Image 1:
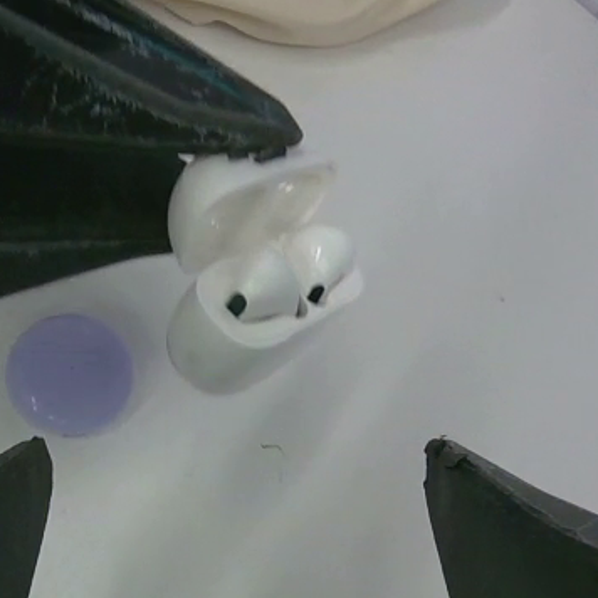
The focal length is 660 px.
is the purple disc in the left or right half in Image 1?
left

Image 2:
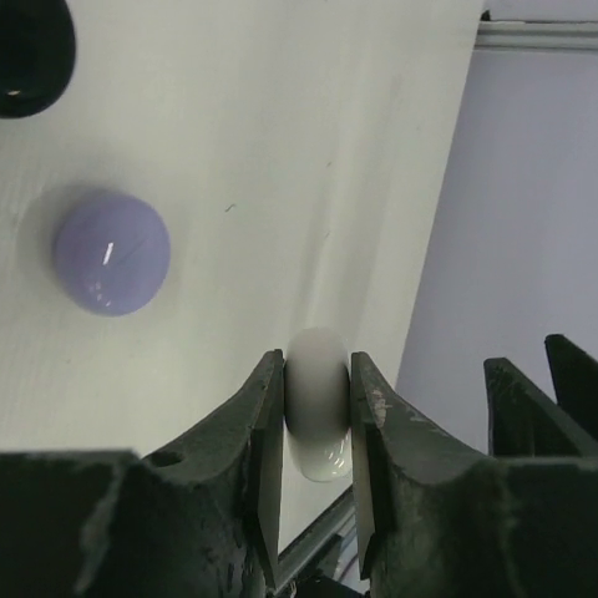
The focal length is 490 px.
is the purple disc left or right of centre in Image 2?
left

